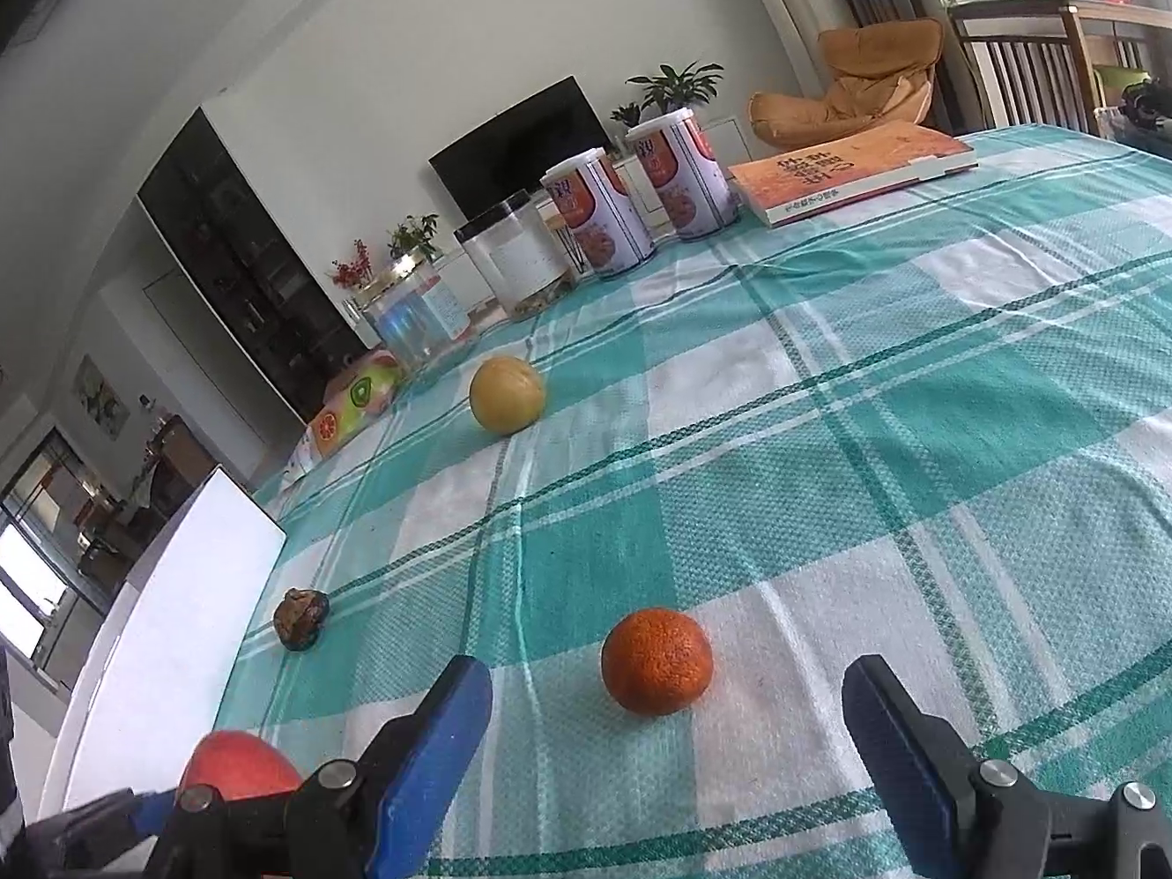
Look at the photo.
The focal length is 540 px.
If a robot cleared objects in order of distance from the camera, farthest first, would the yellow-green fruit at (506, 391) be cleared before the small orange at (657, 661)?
Yes.

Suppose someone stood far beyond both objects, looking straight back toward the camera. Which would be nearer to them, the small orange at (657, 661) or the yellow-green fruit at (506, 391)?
The yellow-green fruit.

